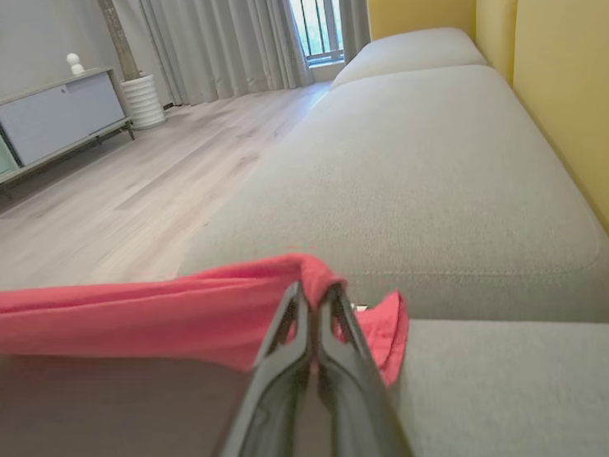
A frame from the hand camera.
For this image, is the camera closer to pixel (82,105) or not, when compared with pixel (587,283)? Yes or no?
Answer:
No.
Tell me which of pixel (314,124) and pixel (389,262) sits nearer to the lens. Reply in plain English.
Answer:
Pixel (389,262) is the nearer one.
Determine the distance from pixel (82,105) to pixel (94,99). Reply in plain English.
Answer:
It comes to 12.0 cm.
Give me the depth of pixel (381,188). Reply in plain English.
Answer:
Its depth is about 56.0 cm.
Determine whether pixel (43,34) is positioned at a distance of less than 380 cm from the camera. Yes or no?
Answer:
Yes.
